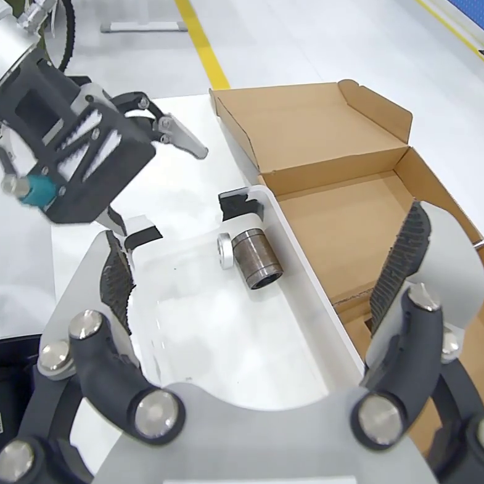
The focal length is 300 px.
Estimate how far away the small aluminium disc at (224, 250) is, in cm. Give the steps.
True size ≈ 4.9 cm
Edge pixels: (223, 232), (226, 268)
Apparent size = √((226 - 223)² + (268 - 232)²) = 36 px
Depth = focal length · true size / apparent size = 300 · 4.9 / 36 = 40.8 cm
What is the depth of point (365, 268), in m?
0.471
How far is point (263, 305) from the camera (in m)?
0.411
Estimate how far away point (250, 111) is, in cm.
59.9
